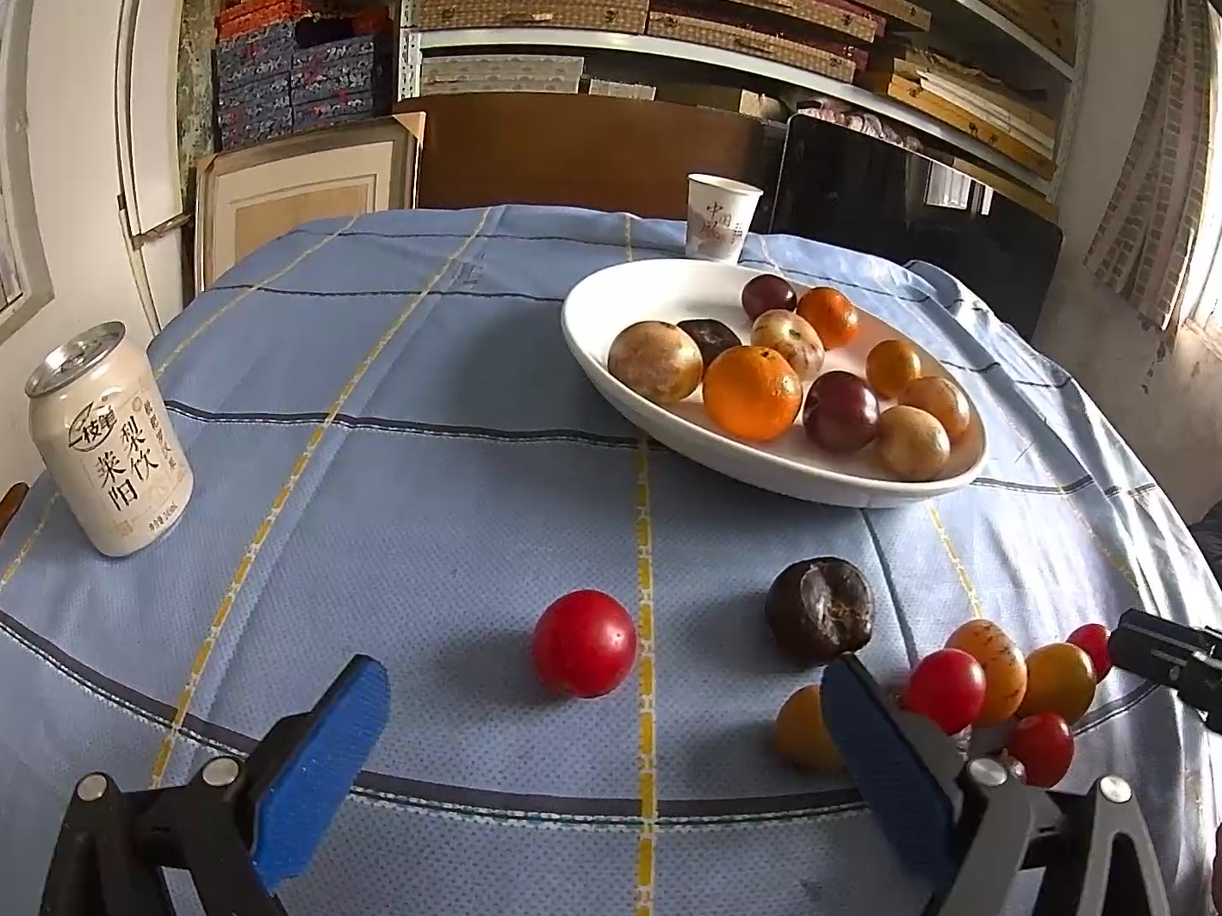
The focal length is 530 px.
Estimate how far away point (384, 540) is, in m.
0.195
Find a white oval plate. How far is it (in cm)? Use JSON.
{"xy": [671, 290], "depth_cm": 35.0}
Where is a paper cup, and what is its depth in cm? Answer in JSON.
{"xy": [719, 205], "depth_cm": 42.1}
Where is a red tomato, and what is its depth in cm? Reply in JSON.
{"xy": [585, 632], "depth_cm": 14.7}
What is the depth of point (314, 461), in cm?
22.2
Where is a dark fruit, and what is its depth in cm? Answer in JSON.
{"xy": [819, 609], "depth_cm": 16.9}
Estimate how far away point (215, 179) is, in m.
0.886
